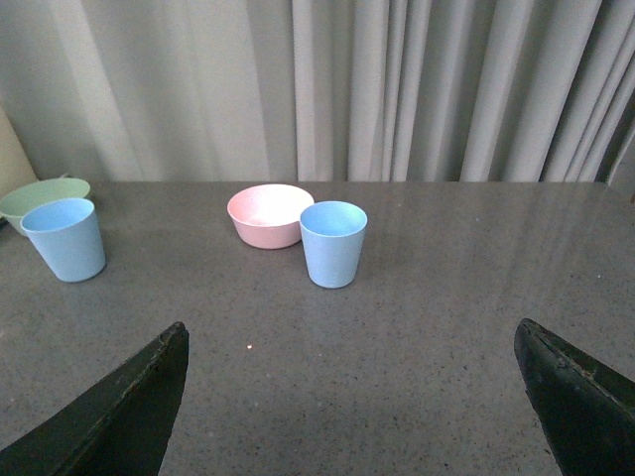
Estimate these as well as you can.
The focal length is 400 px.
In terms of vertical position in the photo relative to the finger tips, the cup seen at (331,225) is further up.
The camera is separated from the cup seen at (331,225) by 48.4 cm.
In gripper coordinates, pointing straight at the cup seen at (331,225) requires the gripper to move down.
